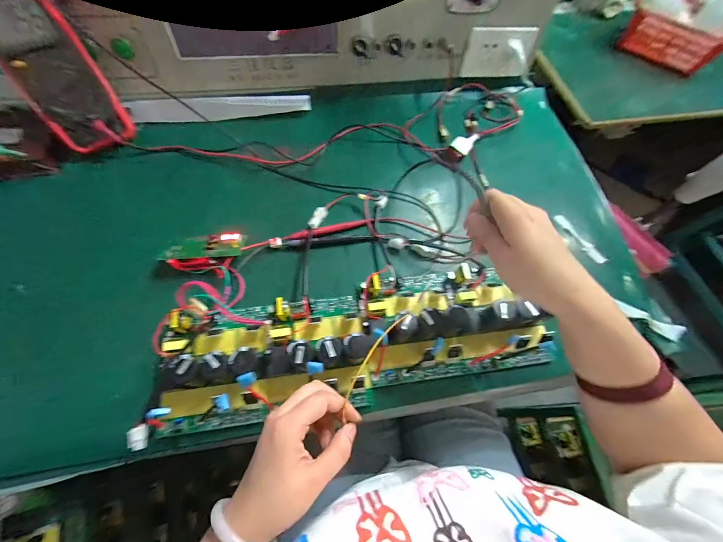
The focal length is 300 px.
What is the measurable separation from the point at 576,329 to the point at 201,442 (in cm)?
41.7

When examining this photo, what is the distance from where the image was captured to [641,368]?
0.821 feet

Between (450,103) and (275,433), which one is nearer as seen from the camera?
(275,433)

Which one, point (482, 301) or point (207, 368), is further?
point (482, 301)

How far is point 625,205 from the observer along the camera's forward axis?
1163mm

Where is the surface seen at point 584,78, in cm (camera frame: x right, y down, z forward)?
(58.8, -50.7, 80.5)

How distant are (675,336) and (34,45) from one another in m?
0.935

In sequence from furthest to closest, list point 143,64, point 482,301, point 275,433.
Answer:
1. point 143,64
2. point 482,301
3. point 275,433

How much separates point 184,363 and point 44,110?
434 millimetres

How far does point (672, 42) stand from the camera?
615 millimetres

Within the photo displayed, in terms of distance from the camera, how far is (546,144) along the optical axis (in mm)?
572

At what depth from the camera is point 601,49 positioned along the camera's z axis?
2.458ft

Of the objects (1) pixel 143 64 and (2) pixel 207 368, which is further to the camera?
(1) pixel 143 64

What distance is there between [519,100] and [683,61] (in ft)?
1.143

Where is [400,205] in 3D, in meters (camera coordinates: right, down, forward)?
(0.064, -0.109, 0.504)

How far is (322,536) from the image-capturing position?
0.238 meters

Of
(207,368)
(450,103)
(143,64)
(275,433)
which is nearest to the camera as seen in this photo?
(275,433)

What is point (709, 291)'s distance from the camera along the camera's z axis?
1024 millimetres

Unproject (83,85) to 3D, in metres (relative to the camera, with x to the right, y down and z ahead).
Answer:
(-0.402, -0.268, 0.440)

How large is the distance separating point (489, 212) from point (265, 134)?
46.0cm

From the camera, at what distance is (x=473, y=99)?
1.826 ft

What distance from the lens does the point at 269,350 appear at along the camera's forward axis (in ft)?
1.225

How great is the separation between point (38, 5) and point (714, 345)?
1.927 m
